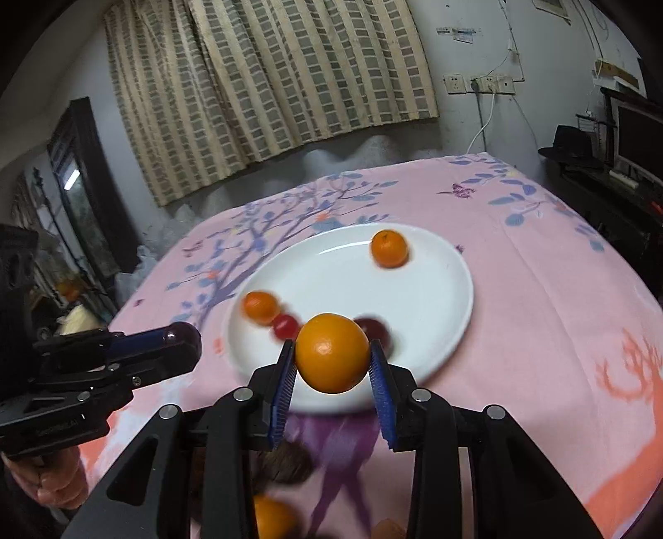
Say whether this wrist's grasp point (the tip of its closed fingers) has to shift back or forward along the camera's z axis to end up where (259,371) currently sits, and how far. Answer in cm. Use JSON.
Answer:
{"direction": "back", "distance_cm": 3.5}

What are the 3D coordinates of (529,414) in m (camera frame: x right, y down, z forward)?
(0.139, 0.093, 0.122)

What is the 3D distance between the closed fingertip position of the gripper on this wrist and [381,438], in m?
0.086

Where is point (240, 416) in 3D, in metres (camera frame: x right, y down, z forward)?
(-0.029, 0.041, 0.067)

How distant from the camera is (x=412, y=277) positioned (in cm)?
27.2

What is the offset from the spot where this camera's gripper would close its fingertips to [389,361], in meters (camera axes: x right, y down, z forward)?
(0.045, 0.029, 0.072)

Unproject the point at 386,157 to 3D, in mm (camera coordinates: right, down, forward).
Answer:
(227, -531, 975)

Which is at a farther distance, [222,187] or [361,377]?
[222,187]

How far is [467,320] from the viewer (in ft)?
0.570

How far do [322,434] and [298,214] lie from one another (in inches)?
17.10

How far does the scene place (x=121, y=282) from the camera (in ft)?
3.190

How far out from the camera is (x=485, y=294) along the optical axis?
8.64 inches

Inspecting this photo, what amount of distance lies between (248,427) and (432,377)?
0.157 meters

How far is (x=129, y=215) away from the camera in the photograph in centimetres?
123.3

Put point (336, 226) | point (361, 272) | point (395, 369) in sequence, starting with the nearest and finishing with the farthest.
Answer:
1. point (395, 369)
2. point (361, 272)
3. point (336, 226)

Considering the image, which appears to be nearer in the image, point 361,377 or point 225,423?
point 225,423

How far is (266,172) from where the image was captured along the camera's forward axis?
1.058m

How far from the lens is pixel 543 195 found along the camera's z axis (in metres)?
0.292

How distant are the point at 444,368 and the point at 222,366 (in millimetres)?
223

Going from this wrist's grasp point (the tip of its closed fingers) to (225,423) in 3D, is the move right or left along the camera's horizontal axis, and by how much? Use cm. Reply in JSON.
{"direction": "left", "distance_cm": 3.3}

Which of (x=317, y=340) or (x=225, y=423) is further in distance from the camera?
(x=317, y=340)

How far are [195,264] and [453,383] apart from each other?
0.522 metres

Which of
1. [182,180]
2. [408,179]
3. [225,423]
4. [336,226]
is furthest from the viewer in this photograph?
[182,180]

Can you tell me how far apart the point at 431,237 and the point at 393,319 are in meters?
0.110

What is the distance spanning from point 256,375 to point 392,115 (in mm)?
928

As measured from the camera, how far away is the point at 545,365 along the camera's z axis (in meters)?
0.142

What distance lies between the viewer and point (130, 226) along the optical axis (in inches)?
49.31
